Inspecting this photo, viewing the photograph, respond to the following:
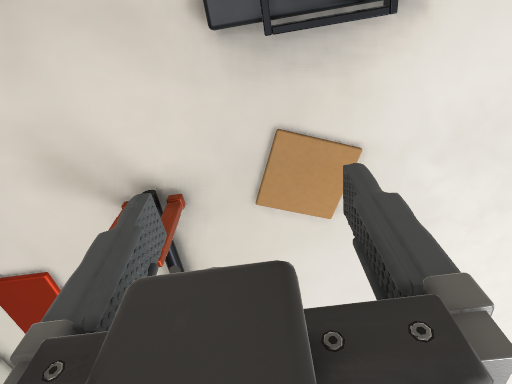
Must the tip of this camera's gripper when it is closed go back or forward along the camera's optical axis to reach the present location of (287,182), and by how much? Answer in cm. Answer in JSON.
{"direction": "forward", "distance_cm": 13.2}

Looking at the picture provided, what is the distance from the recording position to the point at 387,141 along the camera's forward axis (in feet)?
0.902

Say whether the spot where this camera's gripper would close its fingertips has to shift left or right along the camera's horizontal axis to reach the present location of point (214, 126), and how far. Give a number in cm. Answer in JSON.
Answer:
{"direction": "left", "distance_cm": 3.3}

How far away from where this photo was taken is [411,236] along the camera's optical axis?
0.323 feet

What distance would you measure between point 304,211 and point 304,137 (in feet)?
0.257

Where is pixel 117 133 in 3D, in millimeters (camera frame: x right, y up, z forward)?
(-121, 51, 268)

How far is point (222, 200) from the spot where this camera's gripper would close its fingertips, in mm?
151

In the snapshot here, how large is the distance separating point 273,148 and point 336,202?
86 millimetres

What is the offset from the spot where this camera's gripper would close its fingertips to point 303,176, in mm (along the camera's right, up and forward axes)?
(48, 20, 129)

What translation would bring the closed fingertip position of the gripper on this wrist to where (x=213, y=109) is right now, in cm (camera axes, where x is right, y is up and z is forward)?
(-3.2, 7.4, 10.0)

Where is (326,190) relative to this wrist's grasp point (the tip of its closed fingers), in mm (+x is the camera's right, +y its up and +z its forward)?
(71, 7, 137)

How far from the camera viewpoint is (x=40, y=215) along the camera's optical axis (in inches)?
12.32

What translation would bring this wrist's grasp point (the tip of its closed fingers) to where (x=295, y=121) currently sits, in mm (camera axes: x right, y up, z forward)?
(37, 66, 106)

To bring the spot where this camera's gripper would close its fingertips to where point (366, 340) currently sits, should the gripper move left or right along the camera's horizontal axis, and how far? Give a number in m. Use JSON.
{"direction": "right", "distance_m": 0.026}

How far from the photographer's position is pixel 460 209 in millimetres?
314

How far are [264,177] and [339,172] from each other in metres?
0.070

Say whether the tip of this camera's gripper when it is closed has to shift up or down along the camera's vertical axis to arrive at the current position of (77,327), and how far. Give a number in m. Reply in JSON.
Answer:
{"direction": "down", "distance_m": 0.035}

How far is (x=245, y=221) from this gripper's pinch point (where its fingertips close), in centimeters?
16.3

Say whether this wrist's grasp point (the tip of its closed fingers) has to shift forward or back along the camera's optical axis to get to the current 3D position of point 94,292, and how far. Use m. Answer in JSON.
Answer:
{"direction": "back", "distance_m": 0.058}

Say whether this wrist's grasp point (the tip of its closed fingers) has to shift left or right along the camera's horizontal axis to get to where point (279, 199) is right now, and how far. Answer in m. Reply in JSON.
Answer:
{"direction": "right", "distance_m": 0.026}
